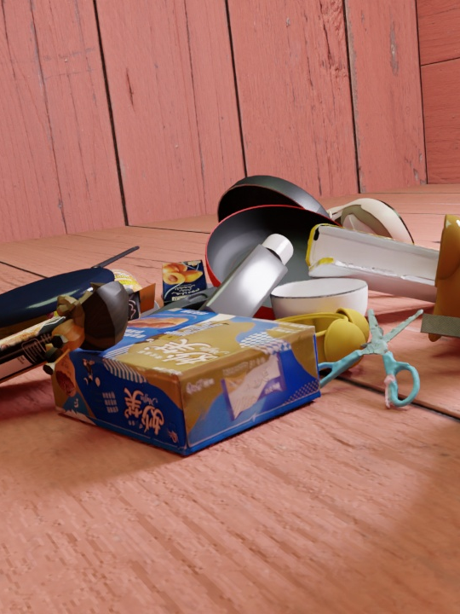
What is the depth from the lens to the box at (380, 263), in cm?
99.4
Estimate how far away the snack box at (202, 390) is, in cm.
70.4
